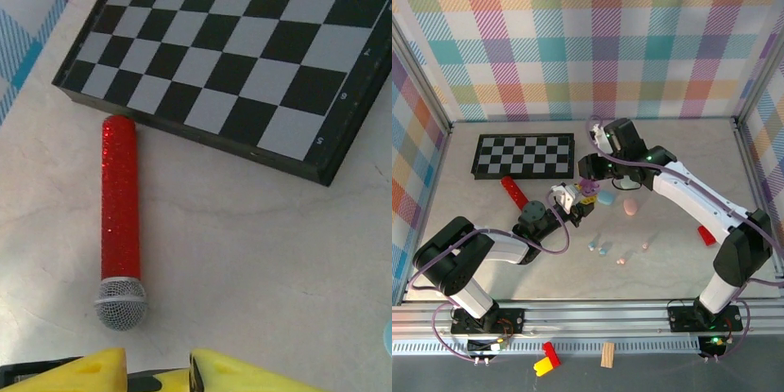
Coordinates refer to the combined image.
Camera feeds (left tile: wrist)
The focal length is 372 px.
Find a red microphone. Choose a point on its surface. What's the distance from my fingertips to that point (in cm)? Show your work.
Where the fingertips would meet: pixel (158, 367), depth ~ 9.3 cm
Red microphone: pixel (120, 217), depth ~ 37.4 cm
Forward = object depth - fingertip depth = 37.4 - 9.3 = 28.1 cm
Right of the fingertips ~ -3.4 cm
Down from the fingertips ~ -4.5 cm
Straight-line distance = sqrt(forward**2 + right**2 + down**2) = sqrt(28.1**2 + (-3.4)**2 + (-4.5)**2) = 28.7 cm
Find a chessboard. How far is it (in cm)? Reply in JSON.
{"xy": [251, 66], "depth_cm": 33.7}
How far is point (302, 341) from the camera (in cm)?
29.4
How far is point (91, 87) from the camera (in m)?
0.439
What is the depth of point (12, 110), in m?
0.580
